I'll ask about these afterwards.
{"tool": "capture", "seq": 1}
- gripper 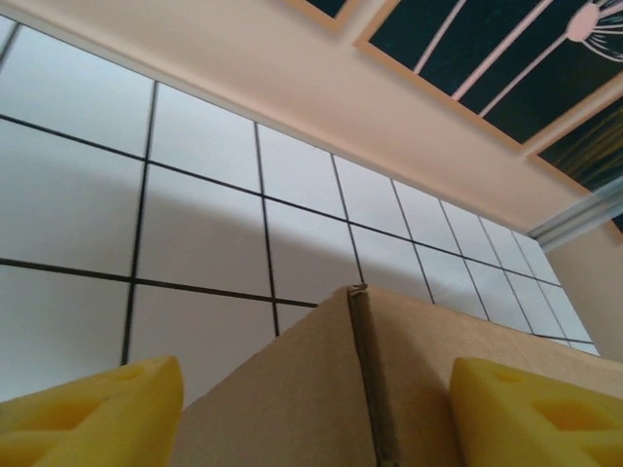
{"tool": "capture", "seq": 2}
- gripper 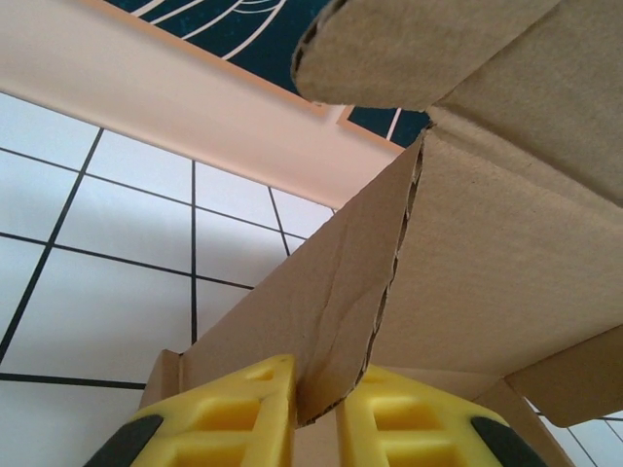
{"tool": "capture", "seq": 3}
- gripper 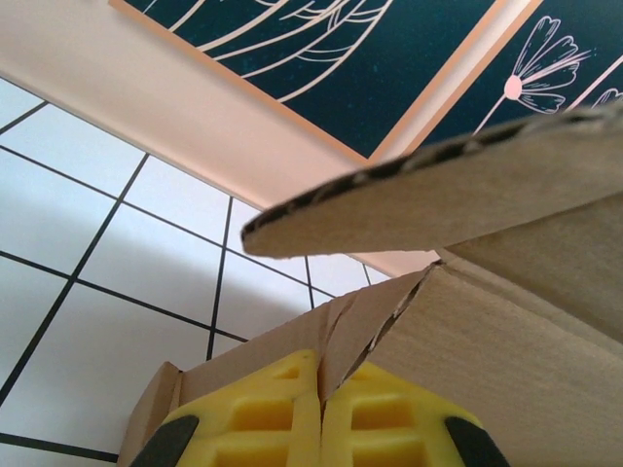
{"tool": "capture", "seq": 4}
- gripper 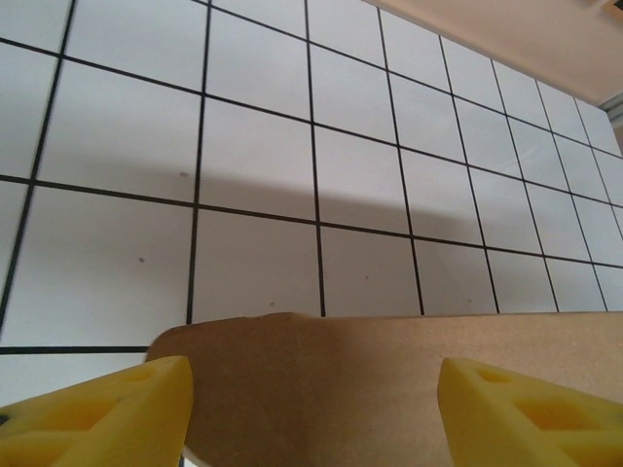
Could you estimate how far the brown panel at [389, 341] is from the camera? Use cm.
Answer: 12.6
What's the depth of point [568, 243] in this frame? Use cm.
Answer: 48.0
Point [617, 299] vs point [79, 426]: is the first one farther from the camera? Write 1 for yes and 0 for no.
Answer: 1
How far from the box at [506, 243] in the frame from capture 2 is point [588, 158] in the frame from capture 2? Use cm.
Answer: 4.4
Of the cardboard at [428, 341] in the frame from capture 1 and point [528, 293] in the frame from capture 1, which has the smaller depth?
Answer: cardboard at [428, 341] in the frame from capture 1
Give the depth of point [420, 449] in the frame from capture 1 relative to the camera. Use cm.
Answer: 7.8
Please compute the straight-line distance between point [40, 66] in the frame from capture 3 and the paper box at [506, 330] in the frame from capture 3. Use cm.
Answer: 47.5
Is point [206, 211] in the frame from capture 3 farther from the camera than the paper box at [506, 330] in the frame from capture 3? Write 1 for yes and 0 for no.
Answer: 1
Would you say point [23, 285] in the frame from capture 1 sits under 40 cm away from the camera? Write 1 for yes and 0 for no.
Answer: 1
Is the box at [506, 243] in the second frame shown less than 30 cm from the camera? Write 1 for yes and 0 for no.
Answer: 1
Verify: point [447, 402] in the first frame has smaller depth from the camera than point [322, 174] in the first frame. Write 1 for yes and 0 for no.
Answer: 1
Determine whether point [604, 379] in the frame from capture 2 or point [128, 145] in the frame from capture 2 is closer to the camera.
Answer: point [604, 379] in the frame from capture 2
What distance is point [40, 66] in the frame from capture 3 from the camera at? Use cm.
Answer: 38.4
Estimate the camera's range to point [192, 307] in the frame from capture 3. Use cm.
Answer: 28.9
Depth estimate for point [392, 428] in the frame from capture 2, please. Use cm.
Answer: 7.2
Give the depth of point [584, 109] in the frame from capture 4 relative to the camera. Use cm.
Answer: 64.0
